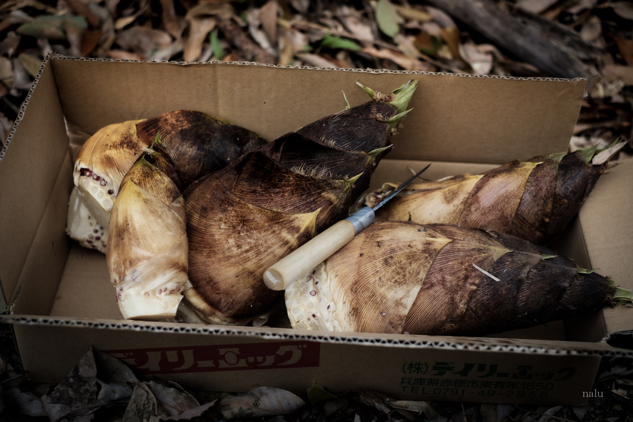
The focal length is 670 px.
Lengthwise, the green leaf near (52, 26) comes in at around 9.1 cm.
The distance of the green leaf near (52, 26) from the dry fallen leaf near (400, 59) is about 45.7 cm.
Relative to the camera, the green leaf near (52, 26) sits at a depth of 84.0 cm.
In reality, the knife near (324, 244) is 2.0 cm wide.
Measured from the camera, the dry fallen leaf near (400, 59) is 92.6 cm away.
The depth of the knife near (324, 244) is 59.1 cm.
